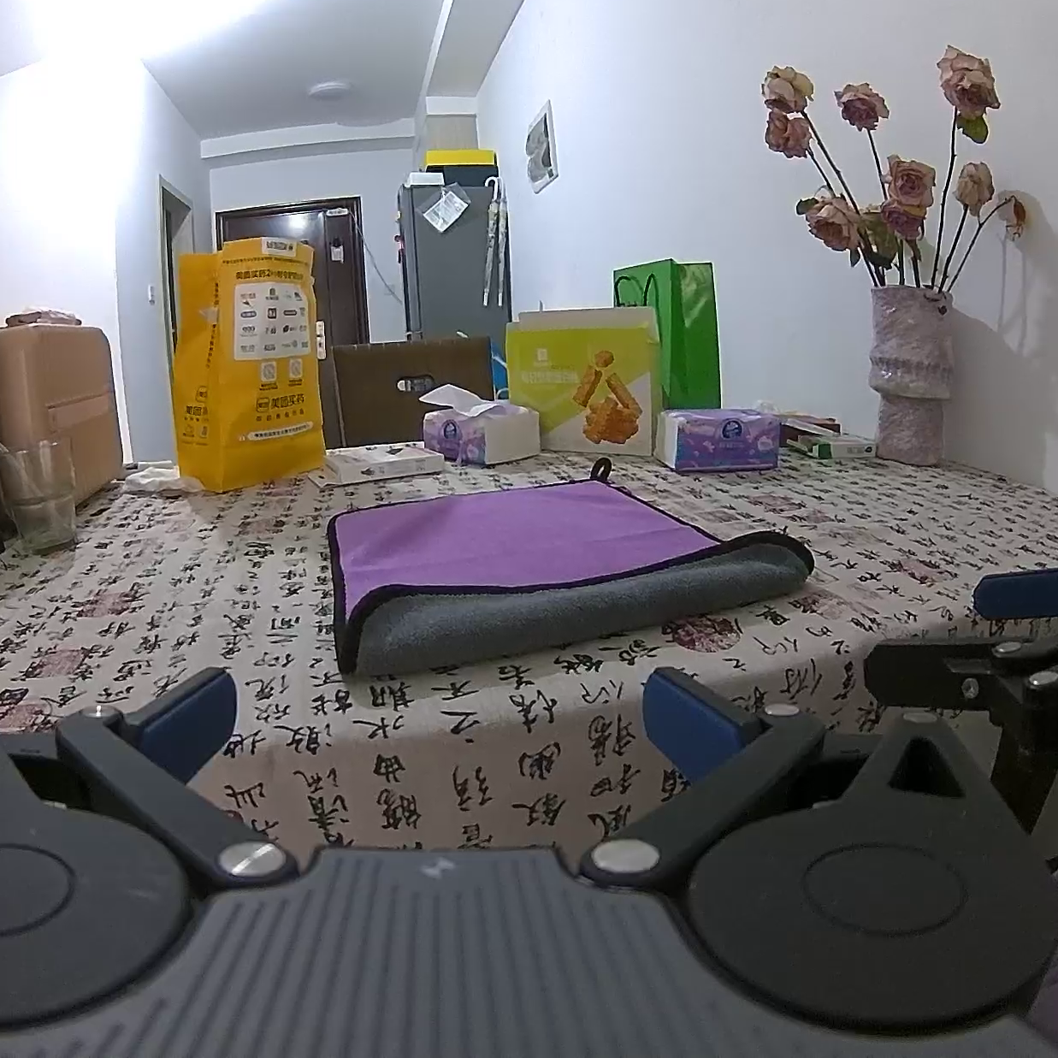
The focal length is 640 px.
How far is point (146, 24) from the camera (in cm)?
224.8
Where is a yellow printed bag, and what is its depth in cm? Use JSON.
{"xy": [247, 375], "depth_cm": 73.0}
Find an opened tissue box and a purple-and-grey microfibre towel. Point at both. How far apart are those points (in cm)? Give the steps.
Opened tissue box: pixel (483, 430), depth ≈ 78.4 cm
Purple-and-grey microfibre towel: pixel (530, 563), depth ≈ 44.3 cm
Offset across the image ≈ 13.9 cm
Depth offset = 78.4 − 44.3 = 34.1 cm
Total distance = √(offset across the image² + depth offset²) = √(13.9² + 34.1²) = 36.8 cm
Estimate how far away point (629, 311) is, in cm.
78.9
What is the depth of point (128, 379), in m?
2.836
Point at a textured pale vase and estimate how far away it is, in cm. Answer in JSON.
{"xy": [911, 375], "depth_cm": 65.4}
